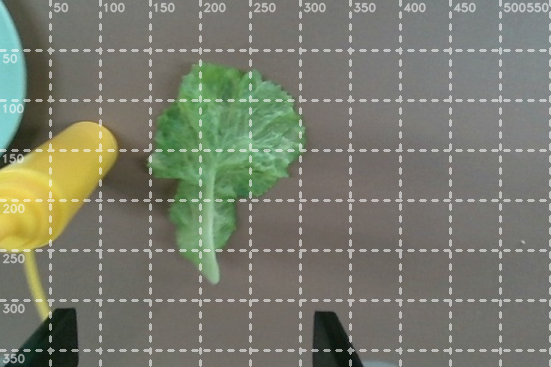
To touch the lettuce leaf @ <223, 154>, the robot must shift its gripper 0.01 m to the right, 0.05 m up and 0.19 m forward.
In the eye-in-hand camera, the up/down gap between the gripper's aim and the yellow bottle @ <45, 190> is 0.04 m up.
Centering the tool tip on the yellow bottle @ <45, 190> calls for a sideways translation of 0.08 m to the left.
